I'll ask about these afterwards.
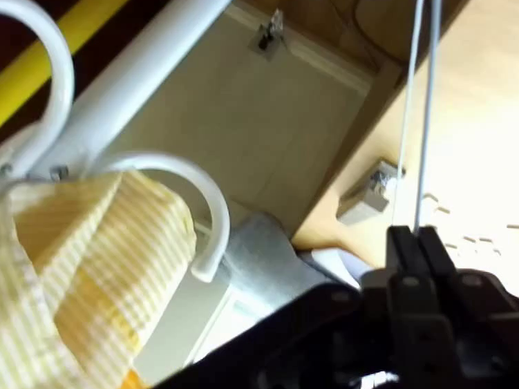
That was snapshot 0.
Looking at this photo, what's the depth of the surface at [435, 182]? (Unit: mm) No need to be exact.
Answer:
Roughly 588 mm.
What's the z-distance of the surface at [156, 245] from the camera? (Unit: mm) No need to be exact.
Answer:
Roughly 407 mm.
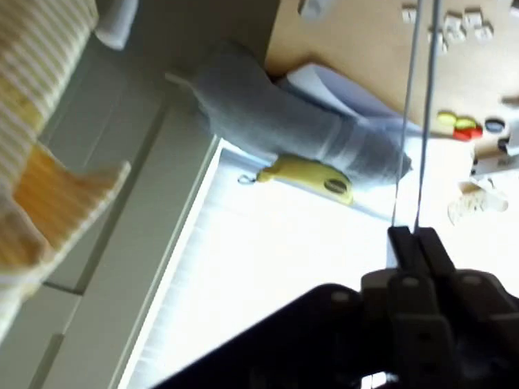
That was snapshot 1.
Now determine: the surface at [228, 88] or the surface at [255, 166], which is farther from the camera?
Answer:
The surface at [255, 166].
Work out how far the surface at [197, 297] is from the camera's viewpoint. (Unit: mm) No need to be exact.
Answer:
Roughly 1043 mm.
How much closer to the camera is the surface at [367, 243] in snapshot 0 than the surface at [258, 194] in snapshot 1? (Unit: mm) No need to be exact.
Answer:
304 mm.
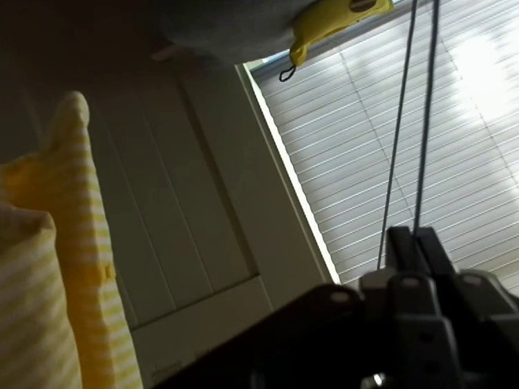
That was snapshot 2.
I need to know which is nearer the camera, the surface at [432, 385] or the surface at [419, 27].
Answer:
The surface at [432, 385].
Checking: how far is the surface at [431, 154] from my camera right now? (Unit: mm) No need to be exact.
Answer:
Roughly 929 mm.
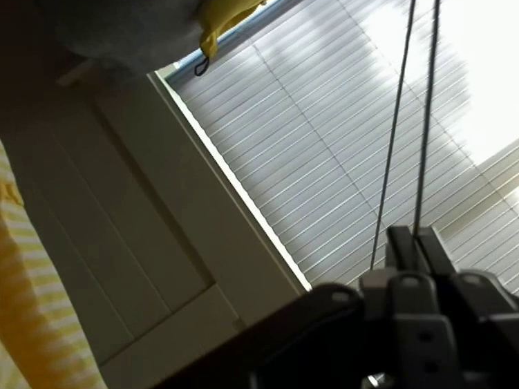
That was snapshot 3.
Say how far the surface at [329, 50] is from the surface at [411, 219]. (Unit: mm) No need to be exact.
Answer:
Roughly 361 mm.
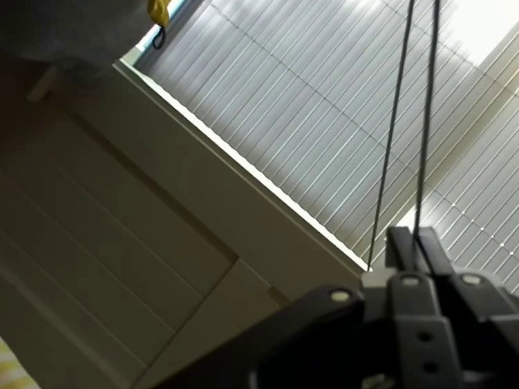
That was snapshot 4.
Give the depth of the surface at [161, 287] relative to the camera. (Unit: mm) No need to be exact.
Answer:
Roughly 935 mm.
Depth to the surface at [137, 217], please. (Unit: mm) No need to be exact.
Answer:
Roughly 947 mm.
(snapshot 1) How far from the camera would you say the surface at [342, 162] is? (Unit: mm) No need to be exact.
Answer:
Roughly 879 mm.
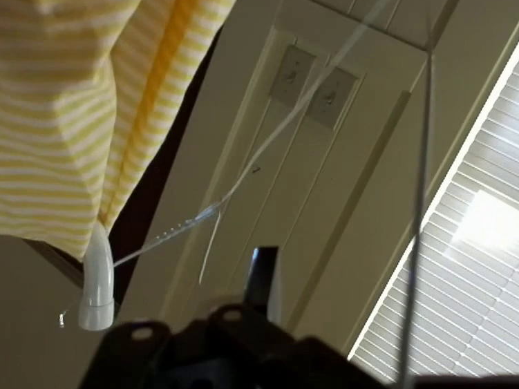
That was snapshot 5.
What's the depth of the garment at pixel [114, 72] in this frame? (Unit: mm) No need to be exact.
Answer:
Roughly 252 mm.
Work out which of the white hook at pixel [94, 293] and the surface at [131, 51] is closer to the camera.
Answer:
The surface at [131, 51].
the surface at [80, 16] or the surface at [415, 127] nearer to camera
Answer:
The surface at [80, 16].
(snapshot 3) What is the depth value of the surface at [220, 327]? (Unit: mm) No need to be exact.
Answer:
Roughly 928 mm.
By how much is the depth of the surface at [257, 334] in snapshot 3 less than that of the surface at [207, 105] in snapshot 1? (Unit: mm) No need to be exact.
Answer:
786 mm.
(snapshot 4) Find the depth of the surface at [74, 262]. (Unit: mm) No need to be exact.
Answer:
Roughly 973 mm.
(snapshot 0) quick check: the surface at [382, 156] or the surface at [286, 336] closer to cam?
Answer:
The surface at [286, 336].
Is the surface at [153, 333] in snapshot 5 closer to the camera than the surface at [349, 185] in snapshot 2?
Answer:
Yes.
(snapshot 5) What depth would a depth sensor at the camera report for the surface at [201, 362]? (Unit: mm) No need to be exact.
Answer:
Roughly 114 mm.
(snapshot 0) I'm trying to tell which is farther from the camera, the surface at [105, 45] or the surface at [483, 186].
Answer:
The surface at [105, 45].
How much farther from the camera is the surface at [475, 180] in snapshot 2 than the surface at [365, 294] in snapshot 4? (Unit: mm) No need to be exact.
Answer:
778 mm.
